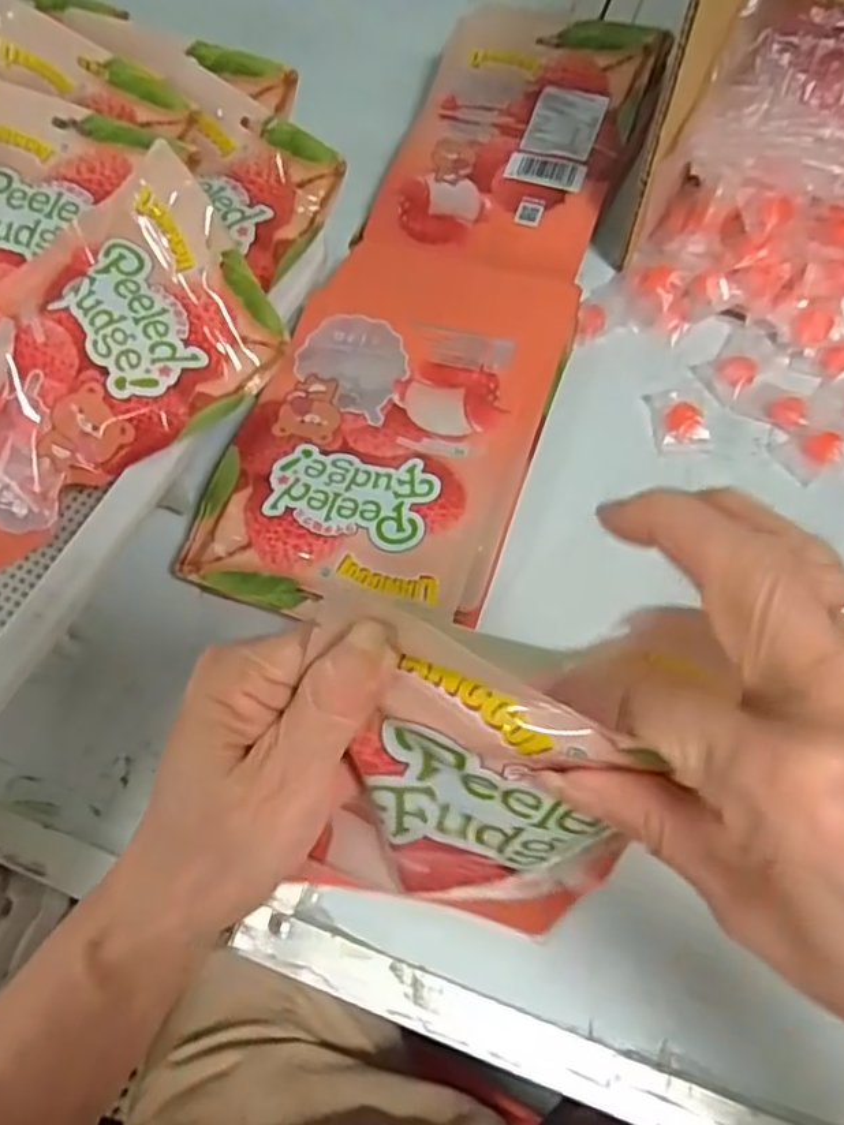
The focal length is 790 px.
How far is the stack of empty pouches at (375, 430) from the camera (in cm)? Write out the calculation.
Opposite edges: (419, 249), (290, 615)
Actual size: about 23.7 cm
Size in pixels = sqrt((419 - 290)^2 + (615 - 249)^2) = 388 px
Distance = focal length * actual size / size in pixels = 790 * 23.7 / 388 = 48.3 cm
